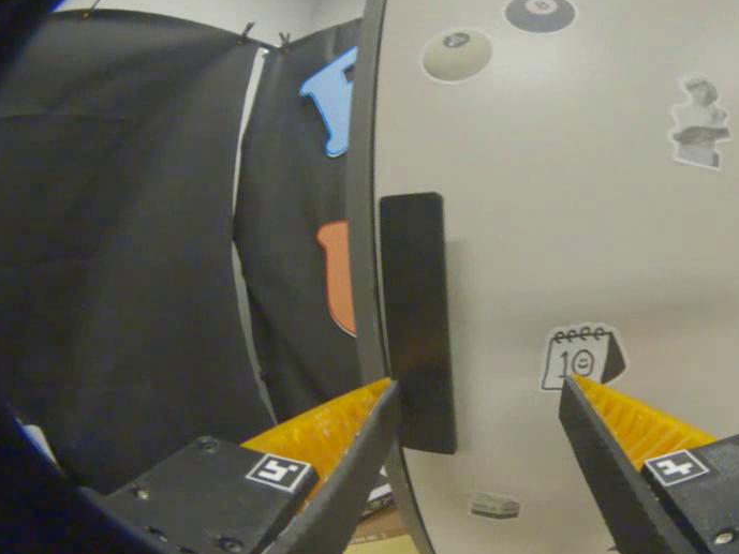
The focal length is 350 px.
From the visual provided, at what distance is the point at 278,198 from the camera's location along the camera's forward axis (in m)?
0.955

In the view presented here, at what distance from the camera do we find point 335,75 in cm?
88.8

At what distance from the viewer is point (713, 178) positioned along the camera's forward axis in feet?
0.358

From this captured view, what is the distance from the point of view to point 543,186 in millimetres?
163

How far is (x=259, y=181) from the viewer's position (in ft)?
3.223

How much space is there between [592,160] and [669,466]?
0.567 ft

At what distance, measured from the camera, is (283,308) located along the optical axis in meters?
0.955

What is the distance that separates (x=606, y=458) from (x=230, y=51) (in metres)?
1.337

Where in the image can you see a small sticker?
(494, 507)

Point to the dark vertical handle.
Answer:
(418, 320)

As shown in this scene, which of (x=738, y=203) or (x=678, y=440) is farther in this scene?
(x=738, y=203)

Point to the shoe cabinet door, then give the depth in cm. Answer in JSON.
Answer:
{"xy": [631, 243], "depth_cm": 14.1}

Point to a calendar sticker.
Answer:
(579, 355)

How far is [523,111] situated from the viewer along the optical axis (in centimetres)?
16.3

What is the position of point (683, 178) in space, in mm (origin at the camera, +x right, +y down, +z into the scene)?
(165, -60, 120)

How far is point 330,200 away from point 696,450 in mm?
927

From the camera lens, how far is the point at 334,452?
0.099 metres

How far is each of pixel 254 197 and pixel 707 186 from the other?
3.446ft

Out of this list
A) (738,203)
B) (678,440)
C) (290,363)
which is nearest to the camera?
(678,440)

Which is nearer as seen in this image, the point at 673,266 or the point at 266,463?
the point at 266,463

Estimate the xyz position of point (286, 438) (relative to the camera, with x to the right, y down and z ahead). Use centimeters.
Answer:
(-3.2, 6.2, 10.2)
